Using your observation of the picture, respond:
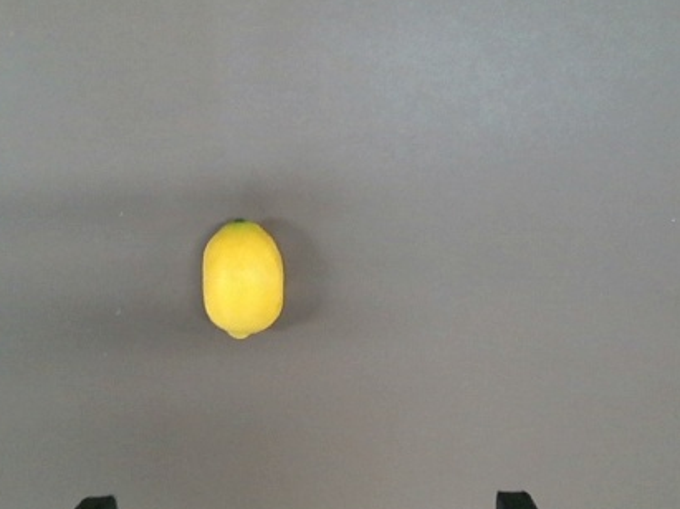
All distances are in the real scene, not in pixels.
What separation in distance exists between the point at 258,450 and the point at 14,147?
12.56 inches

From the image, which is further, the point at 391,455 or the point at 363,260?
the point at 391,455

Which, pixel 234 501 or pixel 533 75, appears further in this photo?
pixel 234 501

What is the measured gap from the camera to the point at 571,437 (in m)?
0.548

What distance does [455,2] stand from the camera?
1.572 feet

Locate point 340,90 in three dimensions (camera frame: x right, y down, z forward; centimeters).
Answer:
(0.0, -12.6, 49.4)

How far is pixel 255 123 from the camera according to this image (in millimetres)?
500

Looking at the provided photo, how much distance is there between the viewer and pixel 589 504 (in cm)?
56.1

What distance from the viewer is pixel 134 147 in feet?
1.656

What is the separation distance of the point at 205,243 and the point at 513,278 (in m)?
0.252

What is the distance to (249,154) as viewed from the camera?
0.504 metres

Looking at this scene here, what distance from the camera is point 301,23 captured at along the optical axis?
48.4cm

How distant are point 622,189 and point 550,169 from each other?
6.1 cm

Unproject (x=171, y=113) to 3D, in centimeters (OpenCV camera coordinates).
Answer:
(-13.0, -10.9, 49.9)

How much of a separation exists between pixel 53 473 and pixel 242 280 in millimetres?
272

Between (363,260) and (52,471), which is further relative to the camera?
(52,471)

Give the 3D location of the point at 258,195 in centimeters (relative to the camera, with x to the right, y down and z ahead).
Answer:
(-6.4, -4.7, 51.1)

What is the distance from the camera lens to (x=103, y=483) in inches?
22.18

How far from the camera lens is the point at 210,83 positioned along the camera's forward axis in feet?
1.621

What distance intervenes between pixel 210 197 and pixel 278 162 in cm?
6.1

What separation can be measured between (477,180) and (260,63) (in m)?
0.190
